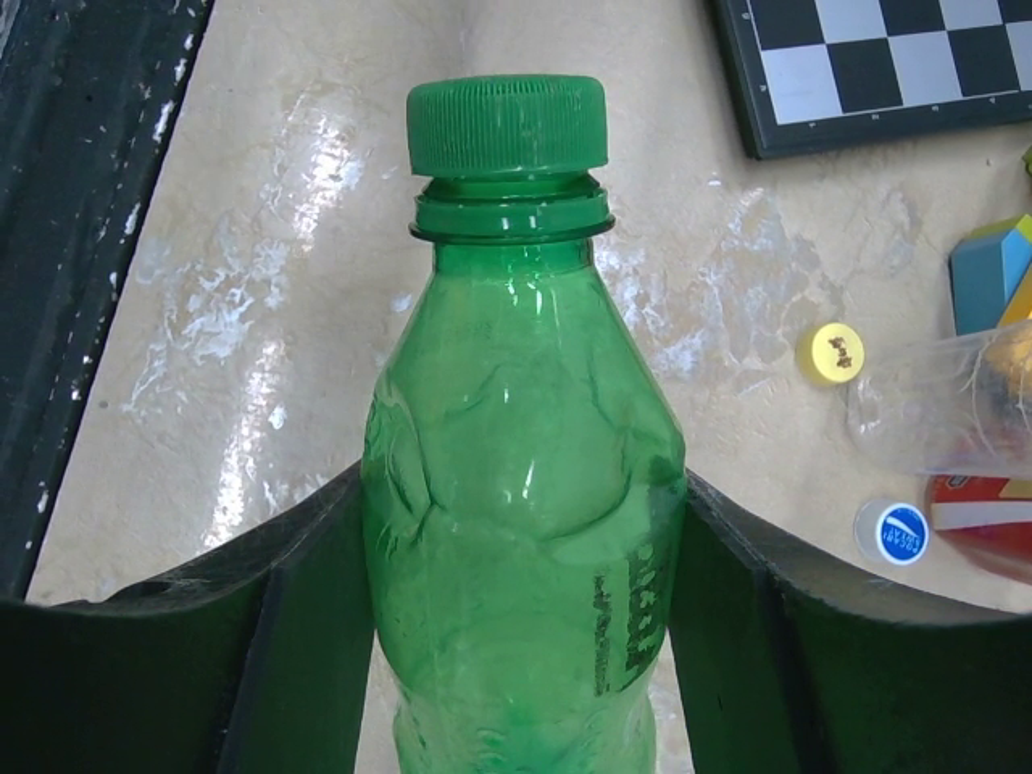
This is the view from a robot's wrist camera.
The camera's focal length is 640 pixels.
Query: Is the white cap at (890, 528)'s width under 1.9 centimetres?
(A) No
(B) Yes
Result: (A)
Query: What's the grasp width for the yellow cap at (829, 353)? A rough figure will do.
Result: 3 centimetres
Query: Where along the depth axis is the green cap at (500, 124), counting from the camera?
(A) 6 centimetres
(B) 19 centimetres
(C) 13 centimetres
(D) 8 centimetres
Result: (D)
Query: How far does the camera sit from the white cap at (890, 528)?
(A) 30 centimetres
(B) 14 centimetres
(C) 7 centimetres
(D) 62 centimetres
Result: (A)
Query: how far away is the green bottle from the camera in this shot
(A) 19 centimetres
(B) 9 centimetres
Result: (B)
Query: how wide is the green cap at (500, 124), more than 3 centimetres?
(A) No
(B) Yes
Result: (A)
